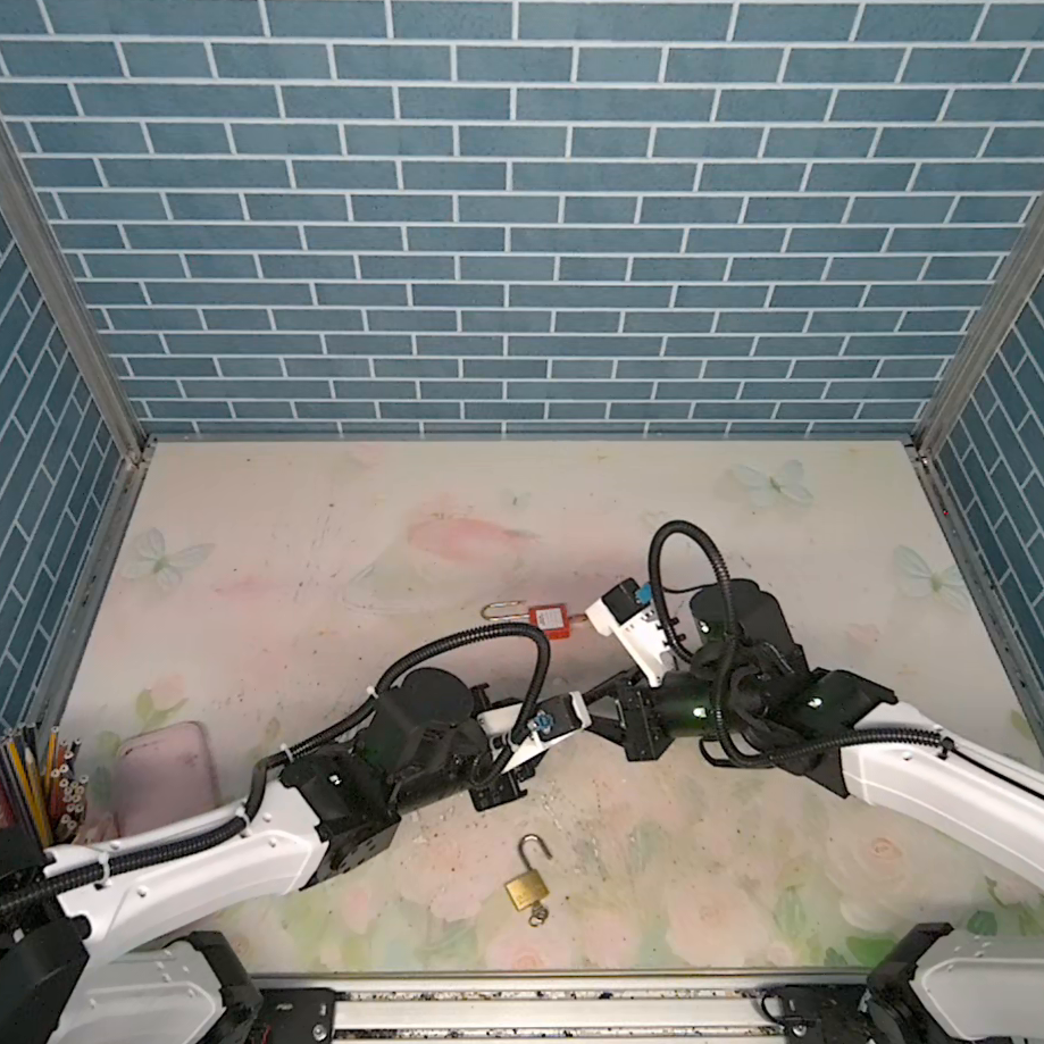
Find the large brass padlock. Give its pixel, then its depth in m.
(528, 891), 0.842 m
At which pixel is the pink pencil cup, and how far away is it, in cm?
(32, 766), 76.5 cm
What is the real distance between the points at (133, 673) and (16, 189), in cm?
56.8
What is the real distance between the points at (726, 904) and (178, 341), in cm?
96.2
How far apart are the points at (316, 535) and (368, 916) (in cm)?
49.1
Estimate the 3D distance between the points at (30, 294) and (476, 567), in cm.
64.4
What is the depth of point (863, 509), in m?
1.17
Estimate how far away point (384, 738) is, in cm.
61.9
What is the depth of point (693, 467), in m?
1.24
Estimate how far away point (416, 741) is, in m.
0.62
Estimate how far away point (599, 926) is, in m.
0.82
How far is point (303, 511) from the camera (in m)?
1.15
